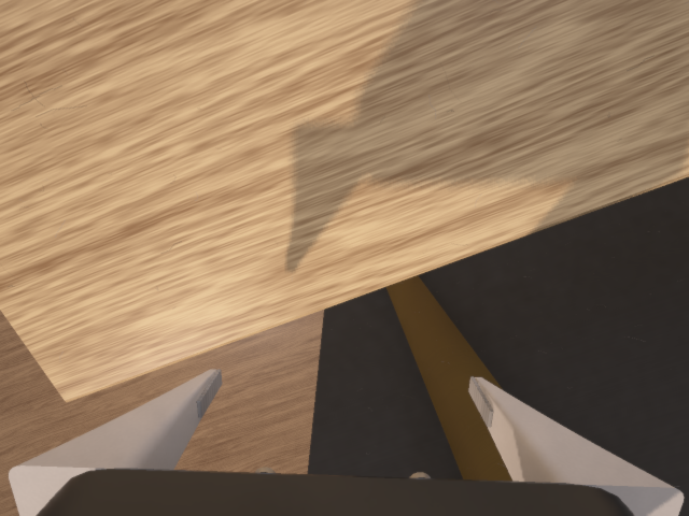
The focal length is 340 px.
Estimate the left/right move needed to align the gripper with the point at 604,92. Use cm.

11.3 centimetres right.

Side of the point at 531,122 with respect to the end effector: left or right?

Right.

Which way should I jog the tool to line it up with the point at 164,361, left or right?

Left.

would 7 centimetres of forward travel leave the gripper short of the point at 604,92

No.

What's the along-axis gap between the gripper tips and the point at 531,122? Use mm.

44 millimetres.

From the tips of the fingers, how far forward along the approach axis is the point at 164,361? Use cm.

3.8 centimetres.

